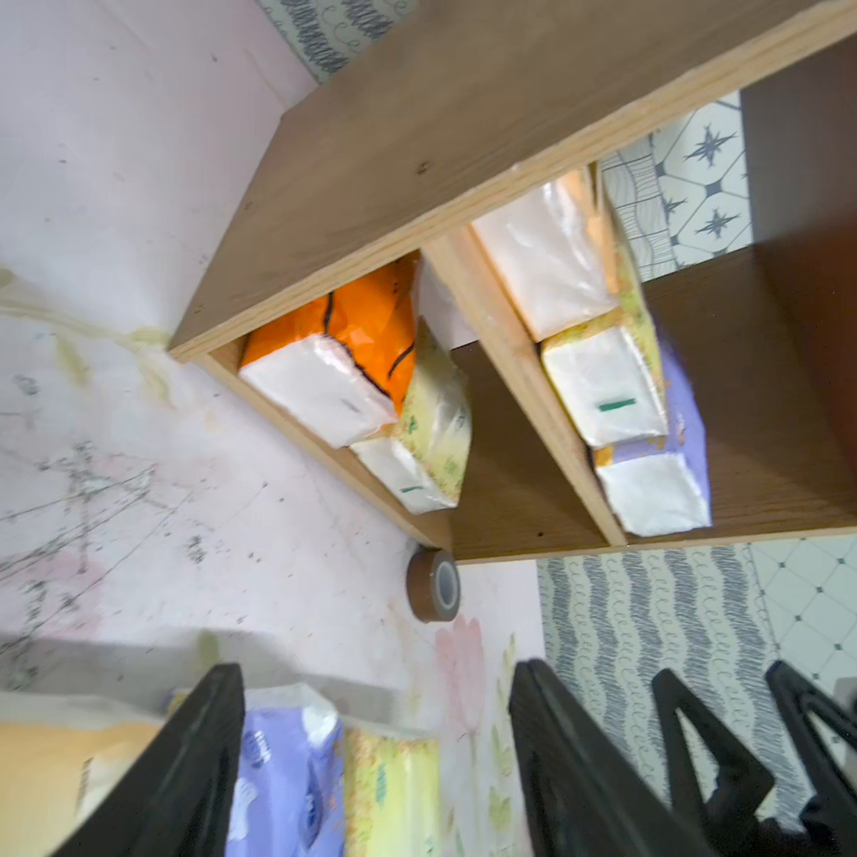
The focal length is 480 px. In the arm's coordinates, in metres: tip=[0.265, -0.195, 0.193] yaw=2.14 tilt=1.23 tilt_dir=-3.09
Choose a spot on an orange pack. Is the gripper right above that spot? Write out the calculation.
Orange pack: at (366, 313)
Going straight down, the gripper lands at: (10, 691)
Error right in the image: about 0.084 m
Error up in the image: about 0.178 m
Image right, in the arm's axes = (cos(yaw), sin(yaw)) = (cos(2.14), sin(2.14)) = (-0.539, 0.842)
Image up, in the arm's axes = (-sin(yaw), cos(yaw)) = (-0.842, -0.539)
Move = error right * image right + error up * image up = 0.084 * (-0.539, 0.842) + 0.178 * (-0.842, -0.539) = (-0.195, -0.025) m
Goal = tip + move = (0.265, -0.195) + (-0.195, -0.025) = (0.070, -0.220) m
Distance to move = sqrt((-0.195)^2 + (-0.025)^2) = 0.197 m
Lined up (within 0.02 m)? 0.197 >= 0.02, so no
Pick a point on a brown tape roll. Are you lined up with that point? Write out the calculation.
Brown tape roll: at (432, 573)
Going straight down, the gripper lands at: (10, 691)
Error right in the image: about 0.284 m
Error up in the image: about 0.084 m
Image right, in the arm's axes = (cos(yaw), sin(yaw)) = (cos(2.14), sin(2.14)) = (-0.539, 0.842)
Image up, in the arm's axes = (-sin(yaw), cos(yaw)) = (-0.842, -0.539)
Move = error right * image right + error up * image up = 0.284 * (-0.539, 0.842) + 0.084 * (-0.842, -0.539) = (-0.224, 0.194) m
Goal = tip + move = (0.265, -0.195) + (-0.224, 0.194) = (0.041, -0.001) m
Distance to move = sqrt((-0.224)^2 + 0.194^2) = 0.296 m
Lined up (within 0.02 m)? 0.296 >= 0.02, so no
